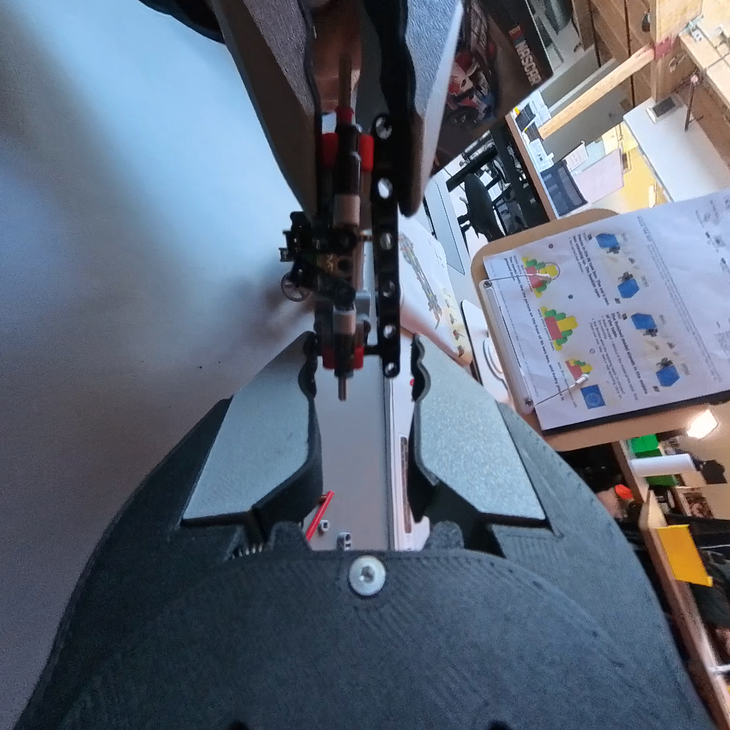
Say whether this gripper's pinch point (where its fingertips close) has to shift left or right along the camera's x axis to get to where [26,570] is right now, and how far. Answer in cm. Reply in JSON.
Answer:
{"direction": "left", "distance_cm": 13.6}

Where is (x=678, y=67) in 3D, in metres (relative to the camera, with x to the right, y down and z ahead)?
(4.998, -4.737, 4.877)

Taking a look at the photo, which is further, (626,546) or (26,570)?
(26,570)

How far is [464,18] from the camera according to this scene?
1.760 ft

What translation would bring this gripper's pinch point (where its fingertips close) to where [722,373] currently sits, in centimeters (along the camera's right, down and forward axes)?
(47.7, 2.6, 25.6)

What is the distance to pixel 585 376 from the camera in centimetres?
43.5

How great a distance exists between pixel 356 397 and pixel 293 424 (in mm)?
212

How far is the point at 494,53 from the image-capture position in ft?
1.830

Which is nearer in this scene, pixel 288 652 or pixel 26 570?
pixel 288 652

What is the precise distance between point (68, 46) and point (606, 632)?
1.251ft

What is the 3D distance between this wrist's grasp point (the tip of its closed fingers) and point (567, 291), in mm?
450

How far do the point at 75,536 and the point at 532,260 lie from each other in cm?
57.8

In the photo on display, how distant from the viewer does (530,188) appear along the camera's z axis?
1.822 metres

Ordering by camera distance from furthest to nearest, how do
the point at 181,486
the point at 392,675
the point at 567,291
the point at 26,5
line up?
the point at 567,291 > the point at 26,5 > the point at 181,486 > the point at 392,675

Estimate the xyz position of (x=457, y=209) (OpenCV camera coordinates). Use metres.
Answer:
(0.793, -1.334, 2.625)

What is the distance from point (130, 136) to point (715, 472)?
5.929 m

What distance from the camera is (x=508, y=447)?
78 mm

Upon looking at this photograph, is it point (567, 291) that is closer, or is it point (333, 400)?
point (333, 400)

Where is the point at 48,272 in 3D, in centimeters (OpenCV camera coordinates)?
(-16.4, -4.8, 15.9)

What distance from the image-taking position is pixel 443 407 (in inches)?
3.58

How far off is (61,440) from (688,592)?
2.296 metres

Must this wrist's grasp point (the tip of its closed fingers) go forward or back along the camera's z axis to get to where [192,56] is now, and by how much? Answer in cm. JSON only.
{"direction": "forward", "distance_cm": 13.4}

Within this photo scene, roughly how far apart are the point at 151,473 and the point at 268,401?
3.3 centimetres

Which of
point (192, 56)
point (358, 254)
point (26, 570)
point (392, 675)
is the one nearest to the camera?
point (392, 675)

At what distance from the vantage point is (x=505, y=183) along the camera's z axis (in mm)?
2435

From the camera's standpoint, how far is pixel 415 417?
0.089 meters

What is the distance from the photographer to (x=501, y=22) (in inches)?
20.89
